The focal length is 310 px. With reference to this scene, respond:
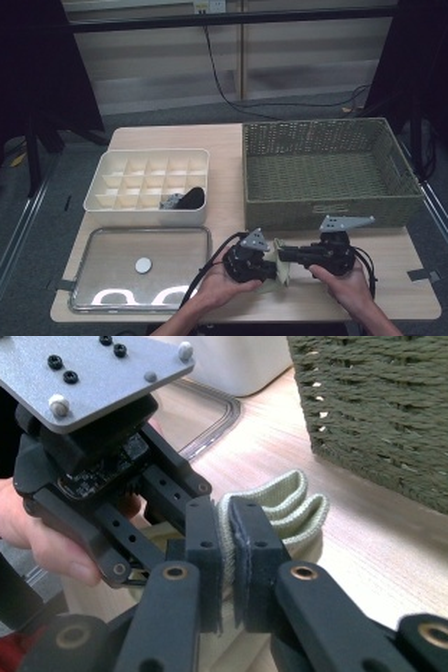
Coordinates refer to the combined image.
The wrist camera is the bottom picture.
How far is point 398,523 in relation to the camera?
169mm

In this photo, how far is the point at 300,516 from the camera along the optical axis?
0.376 ft

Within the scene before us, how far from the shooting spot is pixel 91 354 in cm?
11.2

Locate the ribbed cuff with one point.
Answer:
(292, 504)

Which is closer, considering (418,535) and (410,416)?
(410,416)

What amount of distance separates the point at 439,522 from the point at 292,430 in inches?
4.62

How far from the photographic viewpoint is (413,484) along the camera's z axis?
0.166 metres

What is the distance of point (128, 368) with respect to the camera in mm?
115

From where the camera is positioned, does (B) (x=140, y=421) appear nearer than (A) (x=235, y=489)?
Yes

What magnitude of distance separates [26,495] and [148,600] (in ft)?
0.339

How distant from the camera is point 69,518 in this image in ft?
0.432

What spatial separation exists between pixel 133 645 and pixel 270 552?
38mm

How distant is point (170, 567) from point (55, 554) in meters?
0.098

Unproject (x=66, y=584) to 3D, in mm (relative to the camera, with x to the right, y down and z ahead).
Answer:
(-121, 62, 229)

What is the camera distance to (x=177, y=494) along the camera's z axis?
16.3 cm

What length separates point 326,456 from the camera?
0.689 feet

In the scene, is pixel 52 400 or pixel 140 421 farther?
pixel 140 421

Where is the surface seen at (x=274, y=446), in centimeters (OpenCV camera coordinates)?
(3.8, -4.4, 24.2)
